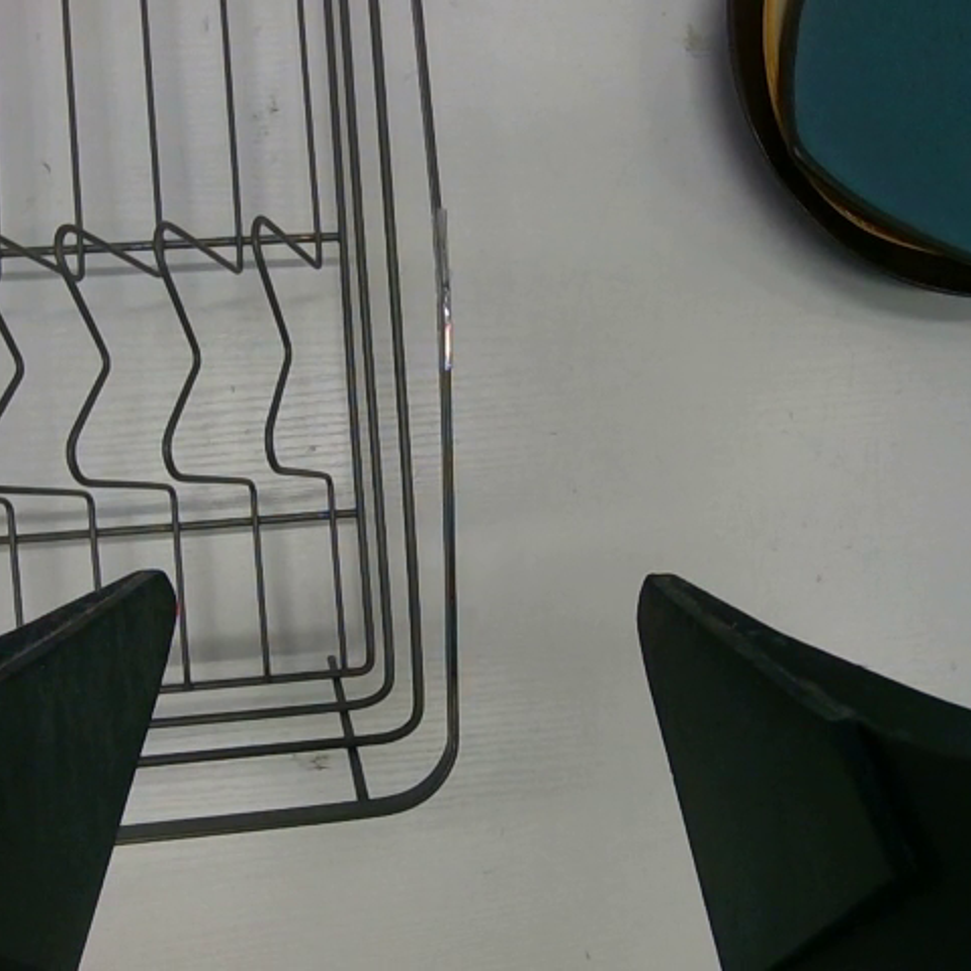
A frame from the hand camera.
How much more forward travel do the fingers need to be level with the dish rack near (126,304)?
18.1 cm.
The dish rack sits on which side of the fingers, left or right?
Left.
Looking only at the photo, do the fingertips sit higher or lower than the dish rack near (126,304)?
Lower.
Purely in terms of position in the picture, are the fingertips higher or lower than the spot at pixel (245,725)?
Higher.
